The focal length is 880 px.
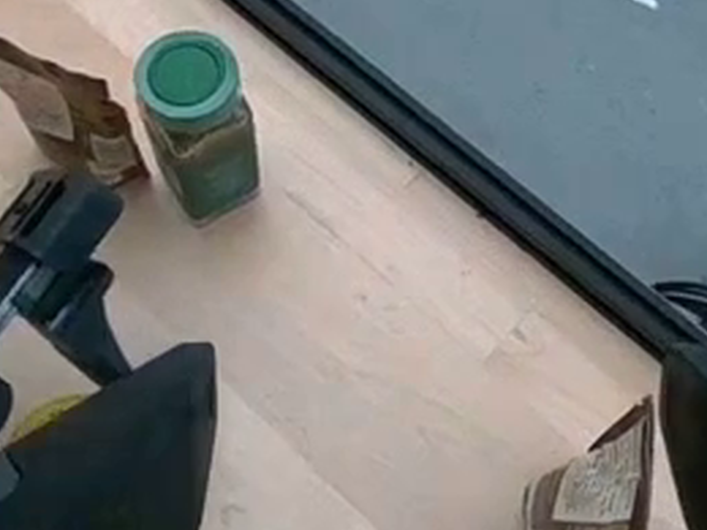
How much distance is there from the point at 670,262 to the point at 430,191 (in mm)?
1014

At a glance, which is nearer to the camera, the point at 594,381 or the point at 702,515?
the point at 702,515

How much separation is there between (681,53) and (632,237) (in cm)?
37.8

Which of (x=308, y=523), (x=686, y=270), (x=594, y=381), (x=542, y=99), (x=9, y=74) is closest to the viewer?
(x=9, y=74)

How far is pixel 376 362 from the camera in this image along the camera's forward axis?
0.445 meters

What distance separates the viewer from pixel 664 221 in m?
1.409

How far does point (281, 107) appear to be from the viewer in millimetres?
494

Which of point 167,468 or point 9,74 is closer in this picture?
point 167,468

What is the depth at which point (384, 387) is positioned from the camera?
44.1cm

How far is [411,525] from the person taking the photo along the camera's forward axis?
16.47 inches

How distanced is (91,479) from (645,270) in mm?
1391

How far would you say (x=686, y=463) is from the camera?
0.326ft

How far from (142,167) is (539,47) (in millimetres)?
1189

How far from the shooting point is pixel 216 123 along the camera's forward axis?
0.379 metres

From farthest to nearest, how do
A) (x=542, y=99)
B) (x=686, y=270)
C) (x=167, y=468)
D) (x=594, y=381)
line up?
(x=542, y=99) > (x=686, y=270) > (x=594, y=381) > (x=167, y=468)

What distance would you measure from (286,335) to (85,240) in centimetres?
17.1

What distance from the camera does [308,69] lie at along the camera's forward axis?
0.501 meters

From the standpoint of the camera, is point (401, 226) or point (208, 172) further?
point (401, 226)

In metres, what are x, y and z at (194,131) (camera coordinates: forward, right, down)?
(0.381, -0.069, -0.058)

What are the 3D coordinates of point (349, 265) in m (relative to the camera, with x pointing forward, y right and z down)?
(0.463, -0.002, 0.000)

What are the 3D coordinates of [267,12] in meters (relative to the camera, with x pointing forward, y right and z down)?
(0.499, -0.049, -0.145)

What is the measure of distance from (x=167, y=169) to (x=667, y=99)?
125.4cm

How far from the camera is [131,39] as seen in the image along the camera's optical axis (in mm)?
505
